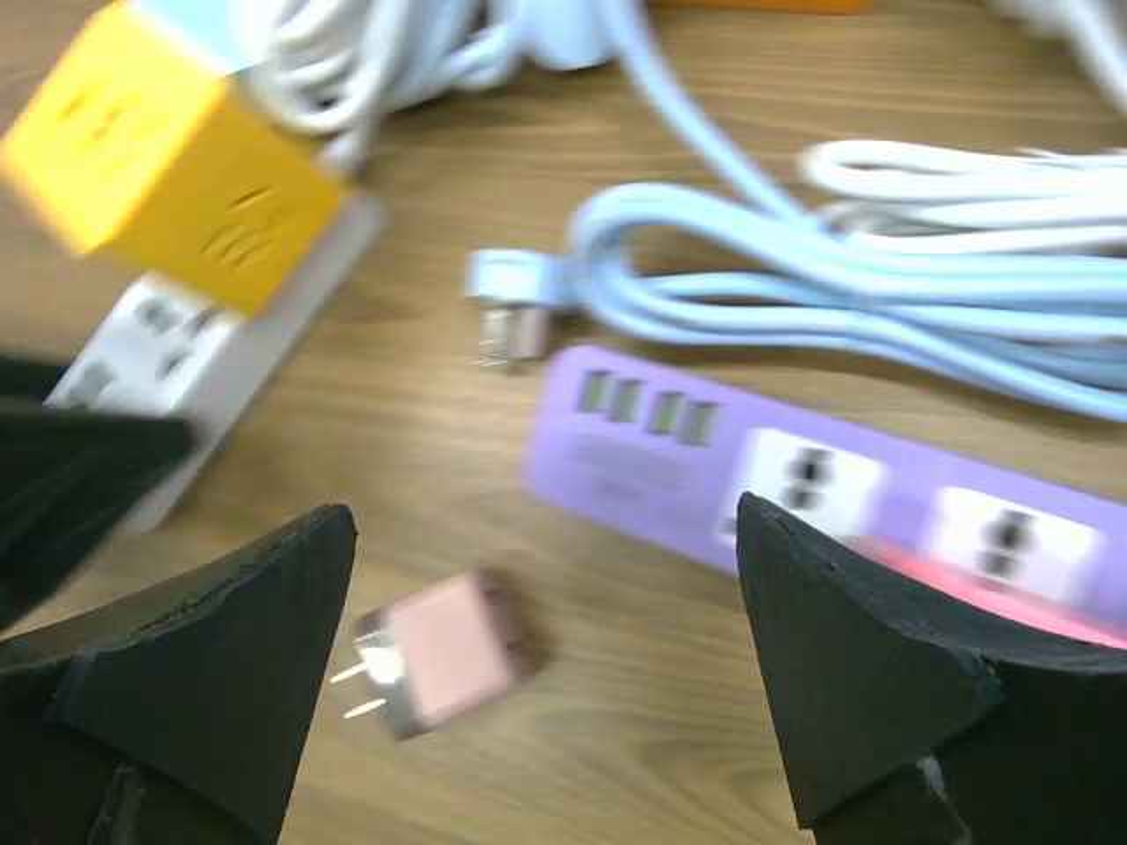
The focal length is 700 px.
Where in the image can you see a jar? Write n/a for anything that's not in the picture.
n/a
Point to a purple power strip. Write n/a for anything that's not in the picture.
(x=791, y=476)
